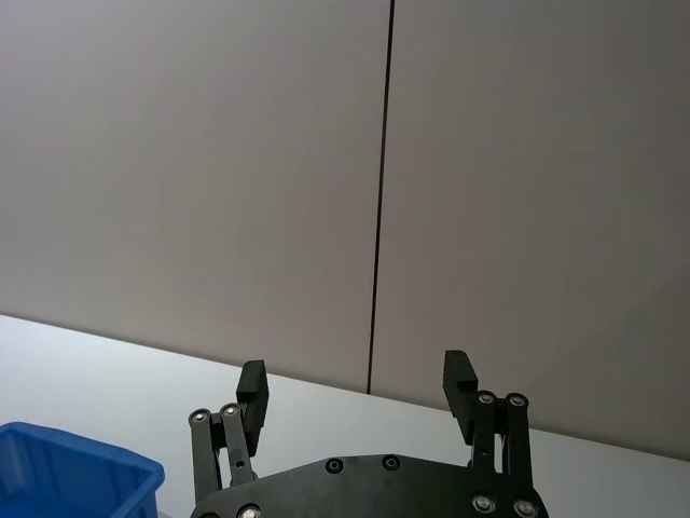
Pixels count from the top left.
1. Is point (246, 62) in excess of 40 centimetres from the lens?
yes
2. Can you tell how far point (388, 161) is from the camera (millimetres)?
485 millimetres
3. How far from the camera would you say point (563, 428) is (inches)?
20.2 inches
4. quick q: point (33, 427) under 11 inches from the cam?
no
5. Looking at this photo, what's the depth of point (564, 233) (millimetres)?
447 millimetres
